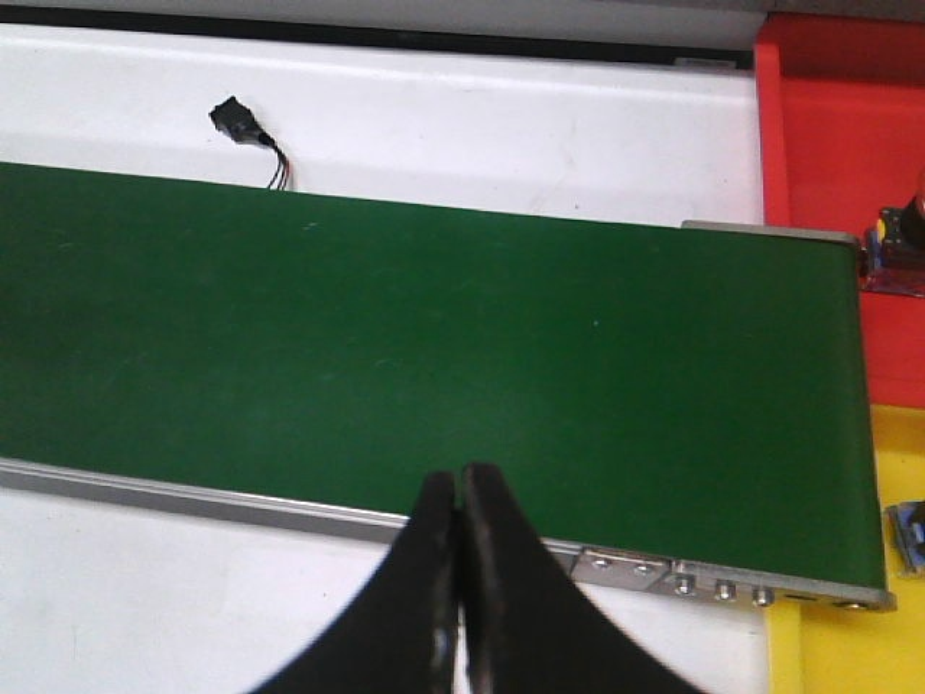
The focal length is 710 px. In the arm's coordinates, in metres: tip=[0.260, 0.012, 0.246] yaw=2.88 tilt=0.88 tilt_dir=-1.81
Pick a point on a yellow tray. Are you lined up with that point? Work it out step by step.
Yellow tray: at (827, 649)
Spot straight below the gripper: (490, 642)
Offset right in the image ≈ 0.146 m
Offset up in the image ≈ 0.002 m
Image right, in the arm's axes = (cos(yaw), sin(yaw)) = (cos(2.88), sin(2.88)) = (-0.966, 0.259)
Image up, in the arm's axes = (-sin(yaw), cos(yaw)) = (-0.259, -0.966)
Move = offset right × image right + offset up × image up = 0.146 × (-0.966, 0.259) + 0.002 × (-0.259, -0.966) = (-0.142, 0.036) m
New position = tip + move = (0.260, 0.012) + (-0.142, 0.036) = (0.118, 0.048) m
Length of the move = √((-0.142)² + 0.036²) = 0.146 m
Lined up (within 0.02 m)? 0.146 ≥ 0.02, so no
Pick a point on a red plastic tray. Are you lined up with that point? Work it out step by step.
Red plastic tray: at (840, 80)
Spot straight below the gripper: (490, 642)
Offset right in the image ≈ 0.230 m
Offset up in the image ≈ 0.324 m
Image right, in the arm's axes = (cos(yaw), sin(yaw)) = (cos(2.88), sin(2.88)) = (-0.966, 0.259)
Image up, in the arm's axes = (-sin(yaw), cos(yaw)) = (-0.259, -0.966)
Move = offset right × image right + offset up × image up = 0.230 × (-0.966, 0.259) + 0.324 × (-0.259, -0.966) = (-0.306, -0.253) m
New position = tip + move = (0.260, 0.012) + (-0.306, -0.253) = (-0.046, -0.241) m
Length of the move = √((-0.306)² + (-0.253)²) = 0.397 m
Lined up (within 0.02 m)? 0.397 ≥ 0.02, so no
